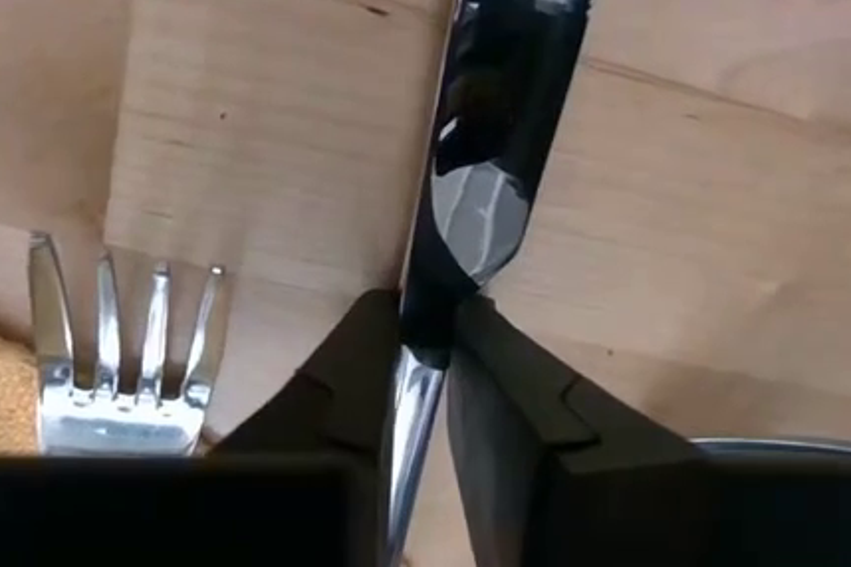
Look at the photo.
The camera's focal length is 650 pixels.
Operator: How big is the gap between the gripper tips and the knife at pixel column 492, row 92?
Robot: 4.2 centimetres
